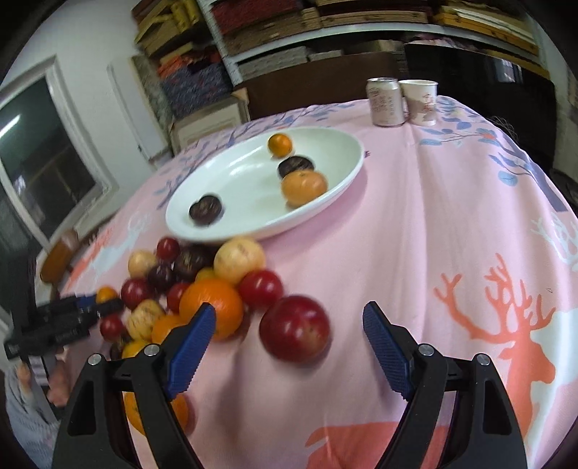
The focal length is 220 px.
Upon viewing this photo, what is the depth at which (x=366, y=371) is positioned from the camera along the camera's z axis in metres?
0.106

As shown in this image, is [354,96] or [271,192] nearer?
[271,192]

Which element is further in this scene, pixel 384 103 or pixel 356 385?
pixel 384 103

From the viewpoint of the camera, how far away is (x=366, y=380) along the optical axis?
102mm

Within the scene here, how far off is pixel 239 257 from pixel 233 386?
0.090 metres

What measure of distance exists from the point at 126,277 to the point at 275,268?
0.226 m

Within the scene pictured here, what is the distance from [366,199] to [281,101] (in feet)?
3.579

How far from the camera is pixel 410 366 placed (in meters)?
0.063

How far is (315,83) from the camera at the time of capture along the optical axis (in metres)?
0.901

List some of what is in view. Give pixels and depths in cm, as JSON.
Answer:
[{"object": "paper cup", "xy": [421, 102], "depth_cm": 27.5}, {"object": "orange", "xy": [224, 299], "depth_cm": 13.7}, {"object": "can", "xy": [385, 102], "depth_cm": 29.9}, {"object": "red plum", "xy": [294, 334], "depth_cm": 10.9}]

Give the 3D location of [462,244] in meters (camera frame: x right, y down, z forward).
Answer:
(0.133, -0.002, 0.135)

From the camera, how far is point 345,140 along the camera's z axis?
0.261m

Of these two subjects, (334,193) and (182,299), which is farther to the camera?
(334,193)

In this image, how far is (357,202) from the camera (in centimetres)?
21.2

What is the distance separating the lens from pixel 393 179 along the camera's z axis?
8.69 inches

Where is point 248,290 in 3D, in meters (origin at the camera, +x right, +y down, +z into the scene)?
(-0.029, 0.030, 0.148)

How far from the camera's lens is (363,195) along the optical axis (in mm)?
217

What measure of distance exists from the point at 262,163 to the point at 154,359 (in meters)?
0.316
